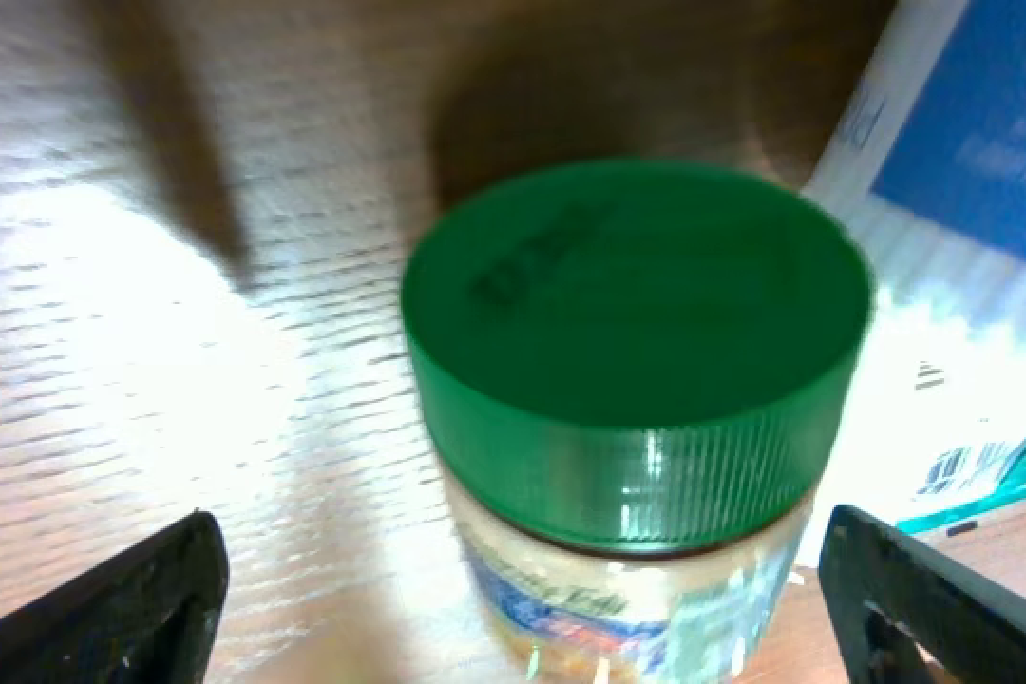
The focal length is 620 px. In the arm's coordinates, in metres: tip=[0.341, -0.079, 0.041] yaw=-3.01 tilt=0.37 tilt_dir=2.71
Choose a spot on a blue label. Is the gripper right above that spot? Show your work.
Blue label: at (1006, 162)
Where the gripper would land: (511, 565)
Error right in the picture ~ 0.075 m
Error up in the picture ~ 0.054 m
Picture right, in the arm's axes = (cos(yaw), sin(yaw)) = (cos(-3.01), sin(-3.01)) = (-0.991, -0.131)
Picture up, in the arm's axes = (-sin(yaw), cos(yaw)) = (0.131, -0.991)
Move = error right * picture right + error up * picture up = 0.075 * (-0.991, -0.131) + 0.054 * (0.131, -0.991) = (-0.067, -0.063) m
Target = tip + move = (0.341, -0.079) + (-0.067, -0.063) = (0.274, -0.142) m
Distance to move = sqrt((-0.067)**2 + (-0.063)**2) = 0.092 m
Lined up (within 0.02 m)? 0.092 >= 0.02, so no
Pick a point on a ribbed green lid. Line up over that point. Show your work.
Ribbed green lid: at (639, 472)
Where the gripper would land: (511, 565)
Error right in the picture ~ 0.009 m
Error up in the picture ~ 0.033 m
Picture right, in the arm's axes = (cos(yaw), sin(yaw)) = (cos(-3.01), sin(-3.01)) = (-0.991, -0.131)
Picture up, in the arm's axes = (-sin(yaw), cos(yaw)) = (0.131, -0.991)
Move = error right * picture right + error up * picture up = 0.009 * (-0.991, -0.131) + 0.033 * (0.131, -0.991) = (-0.005, -0.034) m
Target = tip + move = (0.341, -0.079) + (-0.005, -0.034) = (0.336, -0.113) m
Distance to move = sqrt((-0.005)**2 + (-0.034)**2) = 0.034 m
Lined up before moving (within 0.02 m)? 0.034 >= 0.02, so no
